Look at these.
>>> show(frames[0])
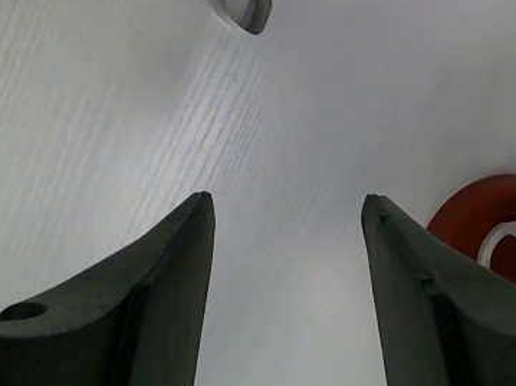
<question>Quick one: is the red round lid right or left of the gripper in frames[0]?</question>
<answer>right</answer>
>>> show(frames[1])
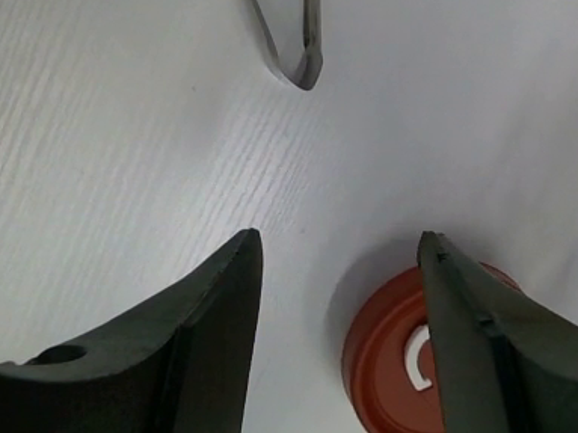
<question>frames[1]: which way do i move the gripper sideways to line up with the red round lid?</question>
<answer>right</answer>
